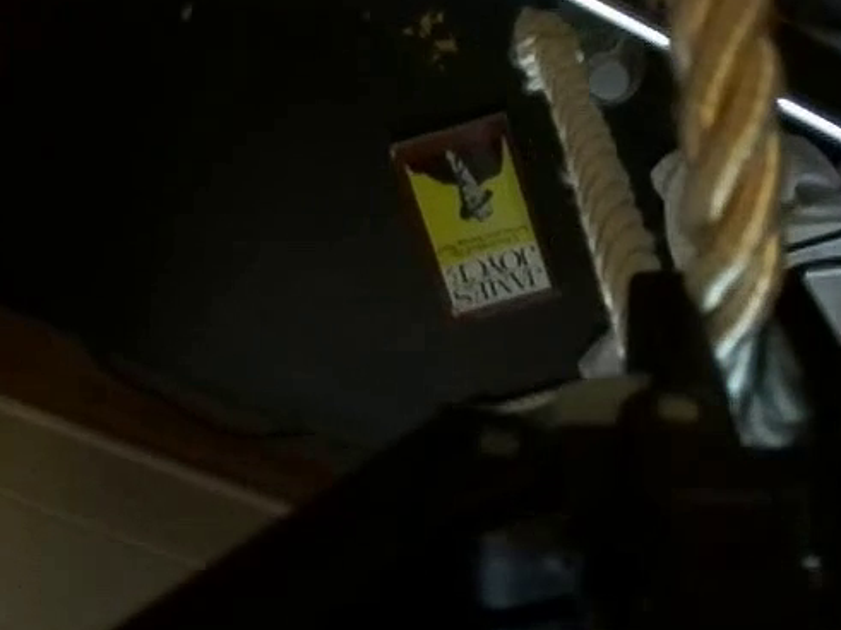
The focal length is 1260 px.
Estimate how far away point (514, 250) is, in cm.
117.0
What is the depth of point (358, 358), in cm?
121.0
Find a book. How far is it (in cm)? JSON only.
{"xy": [475, 218], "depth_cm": 115.7}
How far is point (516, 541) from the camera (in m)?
0.117
